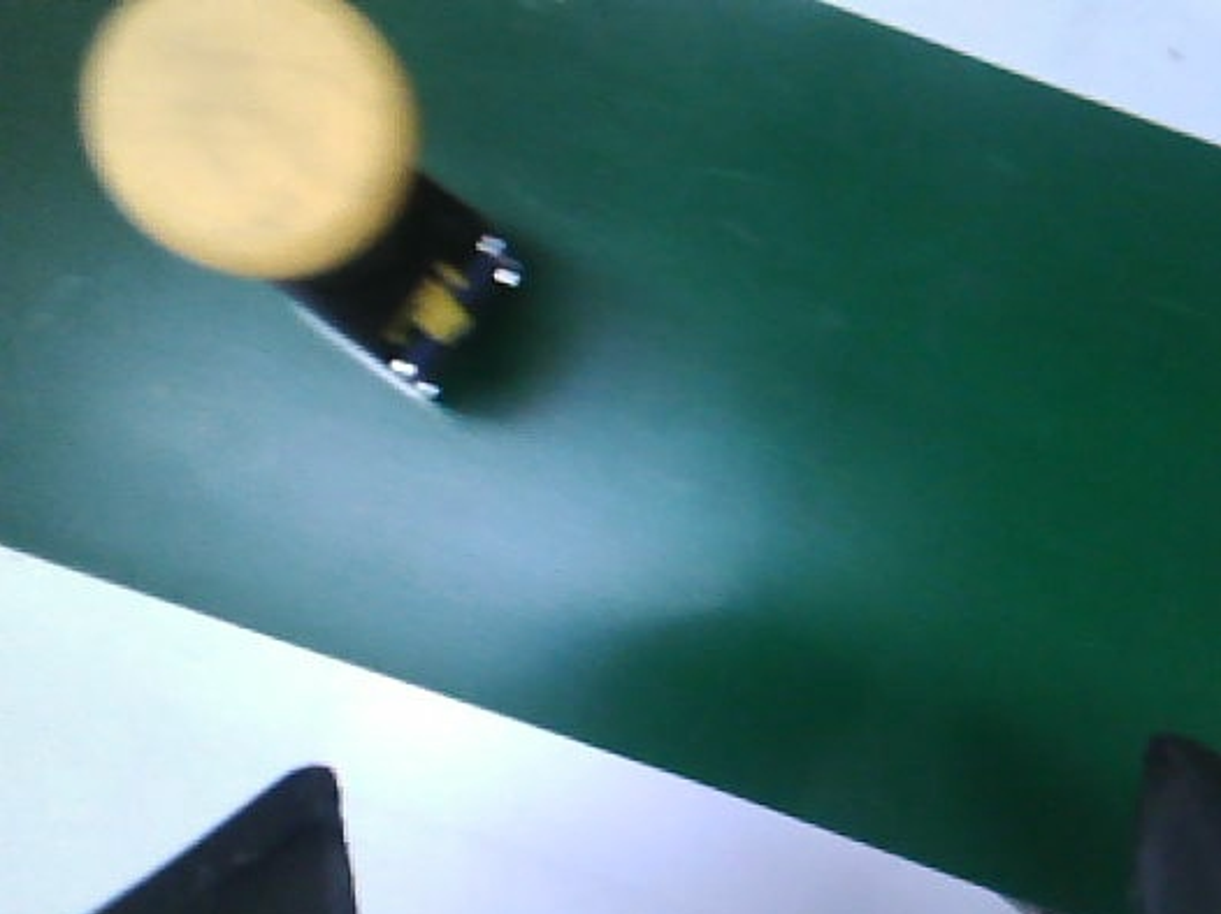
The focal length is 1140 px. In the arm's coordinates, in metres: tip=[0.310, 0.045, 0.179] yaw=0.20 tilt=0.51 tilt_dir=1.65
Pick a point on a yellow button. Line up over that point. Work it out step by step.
Yellow button: pixel (247, 126)
Going straight down, the gripper lands at: (727, 778)
Offset right in the picture ≈ -0.055 m
Offset up in the picture ≈ 0.078 m
Picture right, in the arm's axes = (cos(yaw), sin(yaw)) = (cos(0.20), sin(0.20)) = (0.980, 0.199)
Picture up, in the arm's axes = (-sin(yaw), cos(yaw)) = (-0.199, 0.980)
Move = offset right × picture right + offset up × picture up = -0.055 × (0.980, 0.199) + 0.078 × (-0.199, 0.980) = (-0.069, 0.065) m
New position = tip + move = (0.310, 0.045) + (-0.069, 0.065) = (0.241, 0.110) m
Length of the move = √((-0.069)² + 0.065²) = 0.095 m
Lined up before moving (within 0.02 m)? 0.095 ≥ 0.02, so no
